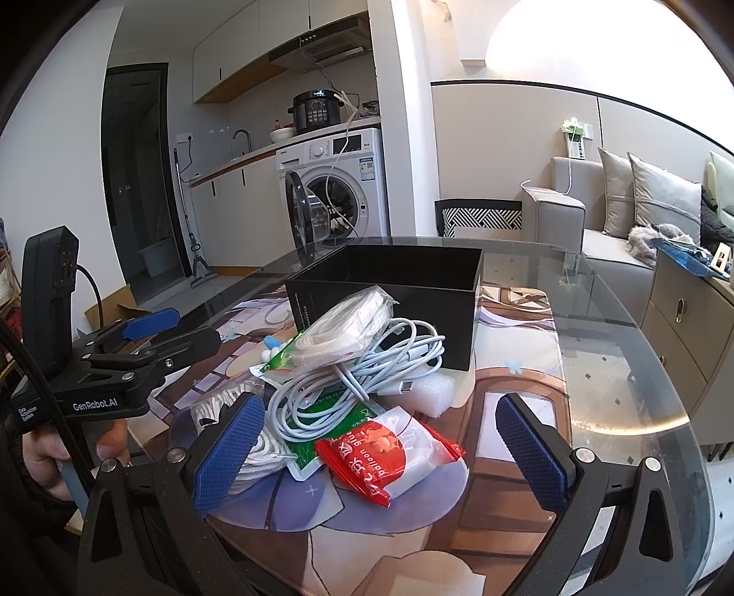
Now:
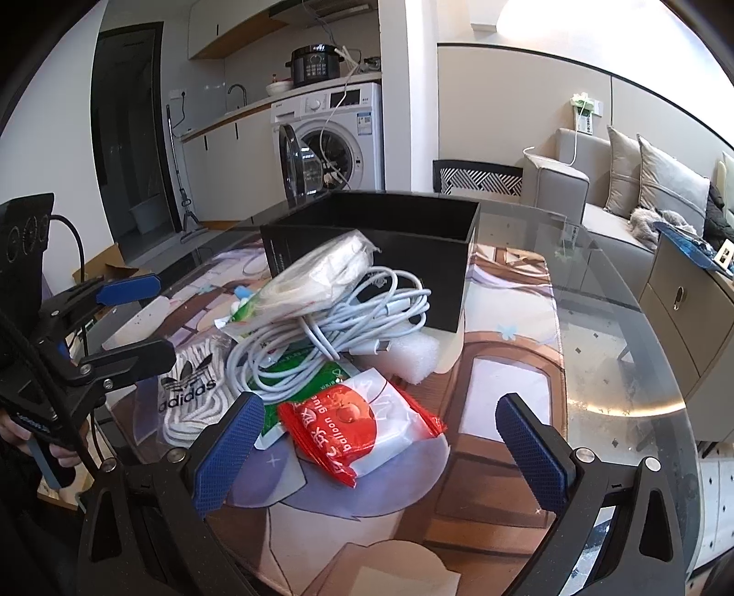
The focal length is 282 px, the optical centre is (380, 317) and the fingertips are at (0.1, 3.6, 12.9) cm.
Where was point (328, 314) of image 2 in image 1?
[357, 361]
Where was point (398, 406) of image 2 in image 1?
[422, 437]
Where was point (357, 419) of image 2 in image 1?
[388, 450]
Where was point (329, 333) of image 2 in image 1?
[358, 377]
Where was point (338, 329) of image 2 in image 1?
[366, 374]
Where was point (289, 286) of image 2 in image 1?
[324, 339]
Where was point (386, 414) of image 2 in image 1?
[412, 444]
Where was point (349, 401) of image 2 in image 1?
[380, 434]
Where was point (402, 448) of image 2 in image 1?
[427, 472]
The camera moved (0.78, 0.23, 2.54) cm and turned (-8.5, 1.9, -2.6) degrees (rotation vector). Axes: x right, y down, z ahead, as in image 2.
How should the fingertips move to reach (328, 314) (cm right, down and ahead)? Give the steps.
In image 1: (357, 361)
Lens distortion: small
Corrected for the turn = (357, 361) rotated by (8.5, -1.9, 2.6) degrees = (347, 318)
Shift in x = 347 - 328 = 19 px
Pixels from centre = 347 - 380 = -33 px
Depth = (focal length × move right - pixels from centre × move ahead) / shift = (282 × 0.78 - (-33) × 2.54) / 19 = (219.96 - (-83.82)) / 19 = 303.78 / 19 = 16.0 cm
Right of the camera = (x - centre x) × depth / focal length = (328 - 380) × 16.0 / 282 = -3.0 cm
Down from the camera = (y - centre y) × depth / focal length = (314 - 317) × 16.0 / 282 = -0.2 cm
Offset = (right, down, depth) - fingertips = (-3.0, -0.2, 16.0) - (0.1, 3.6, 12.9) = (-3.1, -3.8, 3.1) cm
Between the fingers? no
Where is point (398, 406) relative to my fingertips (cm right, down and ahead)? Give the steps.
In image 1: (422, 437)
Lens distortion: too large to triangulate
Depth ≈ 13.7 cm
Right of the camera ≈ 0.9 cm
Down from the camera ≈ 4.5 cm
Offset = (right, down, depth) - fingertips = (0.9, 4.5, 13.7) - (0.1, 3.6, 12.9) = (0.8, 0.9, 0.8) cm
Between the fingers? maybe
